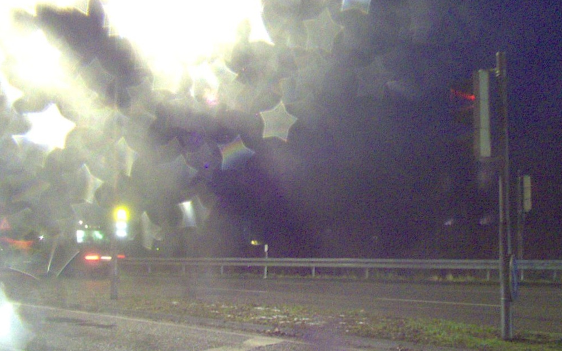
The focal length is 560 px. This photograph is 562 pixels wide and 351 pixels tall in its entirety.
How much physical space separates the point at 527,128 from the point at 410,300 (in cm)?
625

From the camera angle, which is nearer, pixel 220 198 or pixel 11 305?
pixel 11 305

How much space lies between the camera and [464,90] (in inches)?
313

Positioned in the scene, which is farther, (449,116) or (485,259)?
(485,259)

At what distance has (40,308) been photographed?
11279 millimetres

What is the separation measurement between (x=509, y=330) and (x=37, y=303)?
31.6 feet

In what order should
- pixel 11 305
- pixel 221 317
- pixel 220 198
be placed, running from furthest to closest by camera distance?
pixel 220 198
pixel 11 305
pixel 221 317

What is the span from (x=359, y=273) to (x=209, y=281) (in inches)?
267

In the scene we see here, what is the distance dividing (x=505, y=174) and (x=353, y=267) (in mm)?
13148

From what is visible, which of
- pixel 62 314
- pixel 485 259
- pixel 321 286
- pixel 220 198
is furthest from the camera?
pixel 220 198

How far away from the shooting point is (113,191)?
12052mm

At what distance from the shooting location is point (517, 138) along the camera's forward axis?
7.39 meters

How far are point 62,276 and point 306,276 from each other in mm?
9832

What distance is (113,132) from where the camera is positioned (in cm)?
1211

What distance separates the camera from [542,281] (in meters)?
18.4

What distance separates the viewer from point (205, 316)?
921 cm

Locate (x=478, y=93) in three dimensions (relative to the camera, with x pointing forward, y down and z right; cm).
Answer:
(760, -101, 254)

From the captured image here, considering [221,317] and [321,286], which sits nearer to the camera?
[221,317]

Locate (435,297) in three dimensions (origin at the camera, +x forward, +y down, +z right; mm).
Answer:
(13325, 2836, 3638)

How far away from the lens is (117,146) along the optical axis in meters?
12.2

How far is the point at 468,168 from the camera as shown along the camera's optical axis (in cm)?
760

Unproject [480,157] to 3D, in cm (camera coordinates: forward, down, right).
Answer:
(764, -22, 261)

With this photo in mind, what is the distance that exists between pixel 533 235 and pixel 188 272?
14643mm
